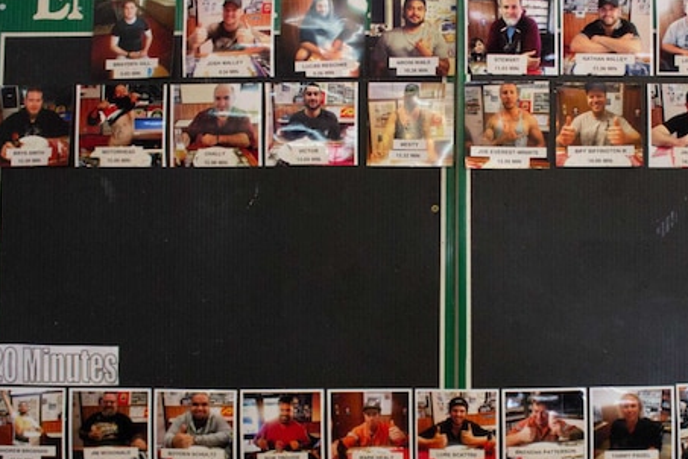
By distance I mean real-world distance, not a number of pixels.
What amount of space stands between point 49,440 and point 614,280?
1043 millimetres

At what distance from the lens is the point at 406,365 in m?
1.41

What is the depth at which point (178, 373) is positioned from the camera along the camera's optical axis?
1.48m

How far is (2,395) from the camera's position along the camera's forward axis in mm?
1526

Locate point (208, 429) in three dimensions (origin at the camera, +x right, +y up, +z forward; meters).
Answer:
(-0.23, -0.35, 1.47)

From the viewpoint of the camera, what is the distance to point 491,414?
1.39m

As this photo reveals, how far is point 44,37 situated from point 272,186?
499 mm

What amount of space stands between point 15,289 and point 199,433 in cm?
42

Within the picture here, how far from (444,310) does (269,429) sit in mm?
373

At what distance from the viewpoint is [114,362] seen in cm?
149

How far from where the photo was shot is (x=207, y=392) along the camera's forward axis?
147cm

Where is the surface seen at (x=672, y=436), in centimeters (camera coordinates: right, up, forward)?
(57, -36, 135)

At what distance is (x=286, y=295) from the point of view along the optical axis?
1446mm

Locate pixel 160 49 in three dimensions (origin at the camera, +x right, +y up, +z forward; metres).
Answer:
(-0.32, 0.32, 1.48)

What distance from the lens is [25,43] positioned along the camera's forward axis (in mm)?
1528

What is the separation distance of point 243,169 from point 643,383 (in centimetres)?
80

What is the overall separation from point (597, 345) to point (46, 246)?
1.00 metres

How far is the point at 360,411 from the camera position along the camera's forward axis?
1.42 metres
